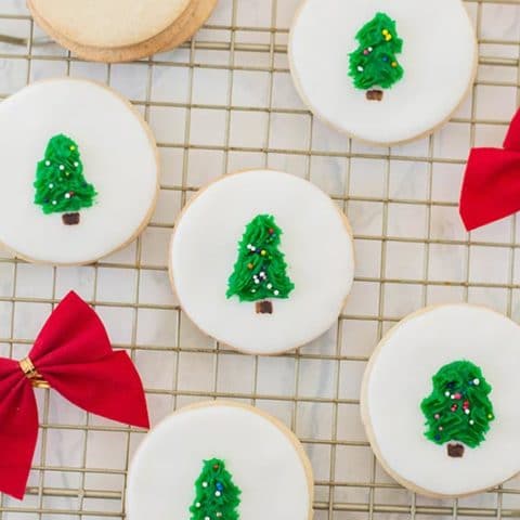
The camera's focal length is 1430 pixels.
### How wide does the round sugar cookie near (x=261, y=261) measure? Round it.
0.07 m

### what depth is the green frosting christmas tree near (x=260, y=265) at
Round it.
0.52 m

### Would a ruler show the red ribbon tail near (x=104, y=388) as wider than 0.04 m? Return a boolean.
false

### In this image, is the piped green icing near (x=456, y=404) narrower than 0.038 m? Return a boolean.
true

